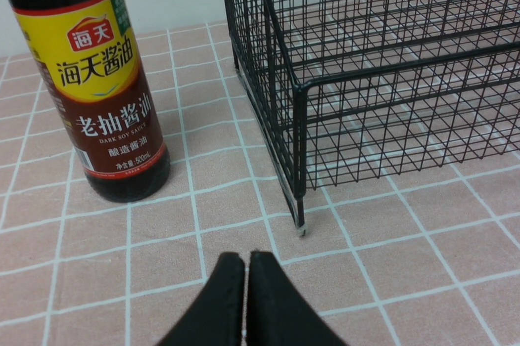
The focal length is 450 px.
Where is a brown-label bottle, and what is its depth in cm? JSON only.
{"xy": [75, 25], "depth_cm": 24.7}
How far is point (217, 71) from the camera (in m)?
0.48
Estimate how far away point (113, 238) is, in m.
0.32
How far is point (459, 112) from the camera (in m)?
0.39
